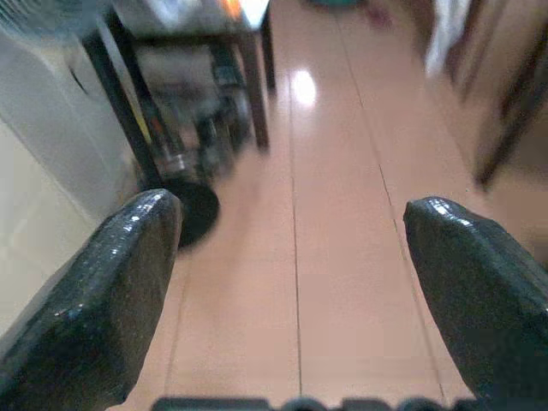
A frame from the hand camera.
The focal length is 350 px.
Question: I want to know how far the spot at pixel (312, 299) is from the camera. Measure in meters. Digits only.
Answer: 0.861

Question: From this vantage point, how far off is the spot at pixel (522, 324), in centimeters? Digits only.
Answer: 6.0

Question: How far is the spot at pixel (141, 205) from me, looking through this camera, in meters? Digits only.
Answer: 0.082

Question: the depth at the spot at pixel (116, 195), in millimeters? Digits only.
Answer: 1076

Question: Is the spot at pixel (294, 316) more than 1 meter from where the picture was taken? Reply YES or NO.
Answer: NO

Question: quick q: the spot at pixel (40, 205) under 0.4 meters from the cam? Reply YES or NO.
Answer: NO

